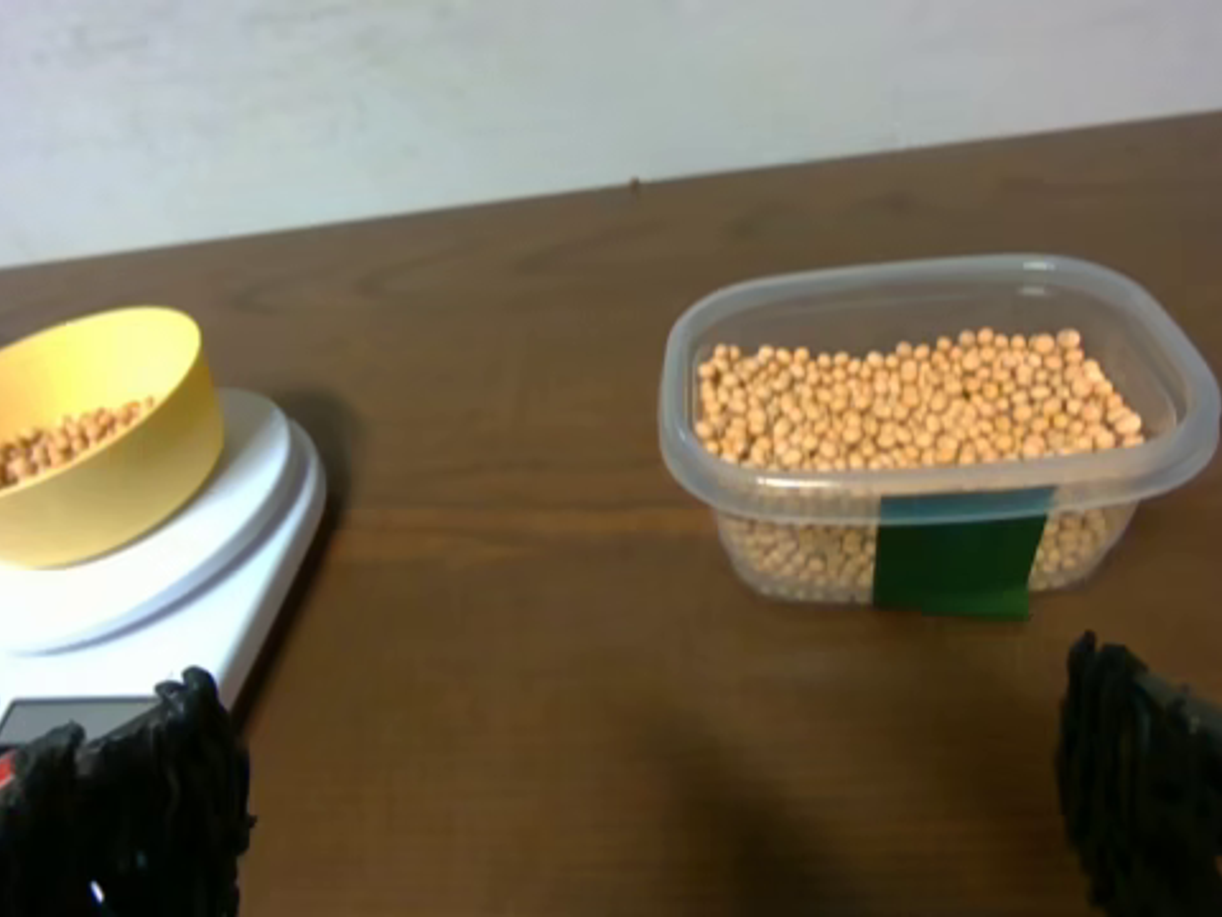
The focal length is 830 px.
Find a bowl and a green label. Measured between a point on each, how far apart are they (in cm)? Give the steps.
Bowl: at (123, 355), depth ≈ 34.9 cm
Green label: at (950, 564), depth ≈ 24.9 cm
Difference in the image plane ≈ 32.1 cm
Depth difference = 34.9 − 24.9 = 10.0 cm
Total distance = √(difference in the image plane² + depth difference²) = √(32.1² + 10.0²) = 33.6 cm
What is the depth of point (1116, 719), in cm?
8.4
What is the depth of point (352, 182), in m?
0.588
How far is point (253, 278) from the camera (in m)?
0.561
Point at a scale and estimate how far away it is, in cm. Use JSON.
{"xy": [29, 650], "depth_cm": 29.0}
